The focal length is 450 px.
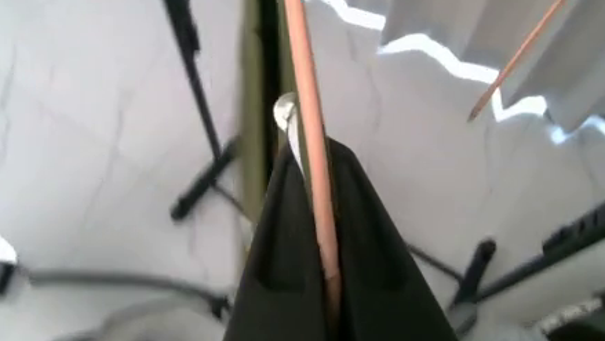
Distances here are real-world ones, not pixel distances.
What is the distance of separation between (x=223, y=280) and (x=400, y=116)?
0.698 metres

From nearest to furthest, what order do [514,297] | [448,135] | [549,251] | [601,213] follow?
1. [601,213]
2. [549,251]
3. [514,297]
4. [448,135]

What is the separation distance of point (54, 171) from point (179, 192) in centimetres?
37.6

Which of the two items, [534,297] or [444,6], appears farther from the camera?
[444,6]

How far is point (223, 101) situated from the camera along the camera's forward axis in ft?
4.477

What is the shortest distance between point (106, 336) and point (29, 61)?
1040 mm

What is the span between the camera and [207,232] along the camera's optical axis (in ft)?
3.835

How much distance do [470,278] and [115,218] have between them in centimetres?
93.1

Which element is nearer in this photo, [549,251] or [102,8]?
[549,251]

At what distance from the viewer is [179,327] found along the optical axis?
83.7cm

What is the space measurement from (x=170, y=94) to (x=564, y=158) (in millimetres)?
1171

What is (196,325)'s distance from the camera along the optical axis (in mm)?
843

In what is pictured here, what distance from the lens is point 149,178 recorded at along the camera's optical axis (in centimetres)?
123.6

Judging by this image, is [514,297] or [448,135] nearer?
[514,297]

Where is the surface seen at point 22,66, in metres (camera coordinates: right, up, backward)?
(-0.919, 0.340, -1.393)

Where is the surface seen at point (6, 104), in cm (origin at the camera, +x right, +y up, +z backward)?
(-92.6, 20.7, -132.4)

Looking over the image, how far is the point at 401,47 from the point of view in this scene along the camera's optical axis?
146.0 centimetres

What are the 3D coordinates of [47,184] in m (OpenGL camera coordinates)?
(-0.721, -0.039, -1.211)

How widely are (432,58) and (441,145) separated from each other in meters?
0.321

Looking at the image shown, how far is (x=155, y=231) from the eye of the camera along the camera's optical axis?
116.7cm

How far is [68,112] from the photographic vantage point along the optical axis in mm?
1324

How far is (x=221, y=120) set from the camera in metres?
1.332

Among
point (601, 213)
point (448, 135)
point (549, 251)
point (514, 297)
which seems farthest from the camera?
point (448, 135)
